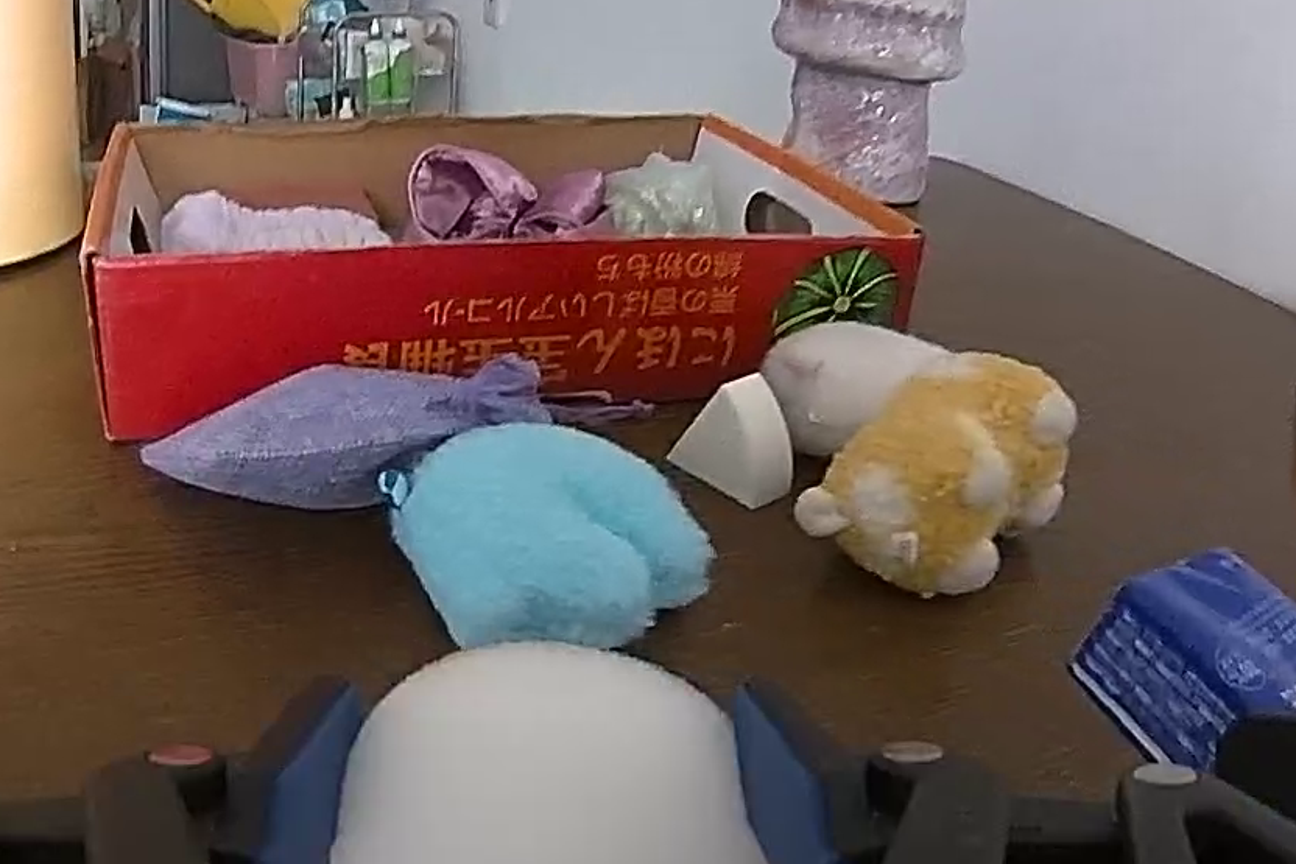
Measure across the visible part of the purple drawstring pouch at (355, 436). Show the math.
Real size ≈ 10.4 cm
Edges: (142, 449), (473, 430)
Size in pixels = √((473 − 142)² + (449 − 430)²) = 332 px
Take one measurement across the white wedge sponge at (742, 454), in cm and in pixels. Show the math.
Real size ≈ 3.7 cm
Edges: (714, 489), (781, 408)
Size in pixels = √((781 − 714)² + (489 − 408)²) = 105 px
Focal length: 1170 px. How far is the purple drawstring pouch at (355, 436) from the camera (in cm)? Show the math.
Distance = focal length × real size ÷ size in pixels = 1170 × 10.4 ÷ 332 = 36.7 cm
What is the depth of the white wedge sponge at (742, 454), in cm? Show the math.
Distance = focal length × real size ÷ size in pixels = 1170 × 3.7 ÷ 105 = 41.2 cm
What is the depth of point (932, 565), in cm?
33.3
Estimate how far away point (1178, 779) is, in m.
0.087
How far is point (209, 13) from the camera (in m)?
2.773
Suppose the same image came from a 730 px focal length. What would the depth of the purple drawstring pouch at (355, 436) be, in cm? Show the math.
Distance = focal length × real size ÷ size in pixels = 730 × 10.4 ÷ 332 = 22.9 cm
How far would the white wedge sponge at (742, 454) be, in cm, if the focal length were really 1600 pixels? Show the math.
Distance = focal length × real size ÷ size in pixels = 1600 × 3.7 ÷ 105 = 56.4 cm
